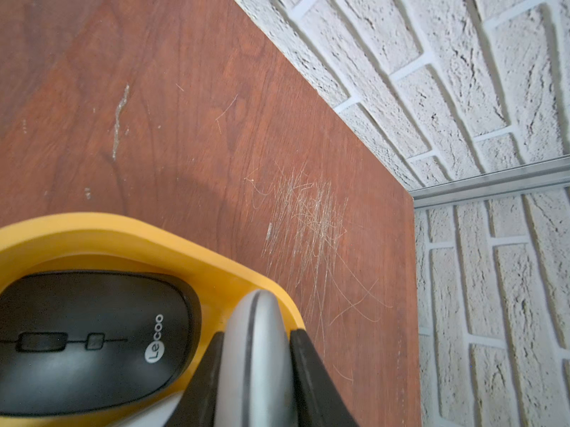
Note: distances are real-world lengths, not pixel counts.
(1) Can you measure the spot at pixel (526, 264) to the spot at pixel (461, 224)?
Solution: Just about 105 millimetres.
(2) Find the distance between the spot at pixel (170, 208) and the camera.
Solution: 163 millimetres or so.
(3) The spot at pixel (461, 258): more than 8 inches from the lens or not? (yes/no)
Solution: yes
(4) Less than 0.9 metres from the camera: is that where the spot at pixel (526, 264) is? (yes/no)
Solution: yes
